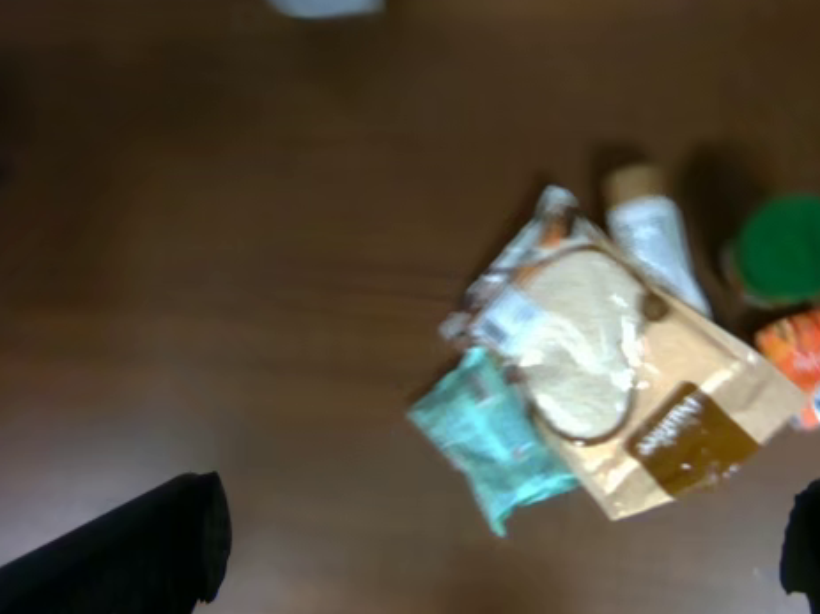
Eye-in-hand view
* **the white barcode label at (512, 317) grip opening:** 4.0 cm
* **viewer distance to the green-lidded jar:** 36.4 cm
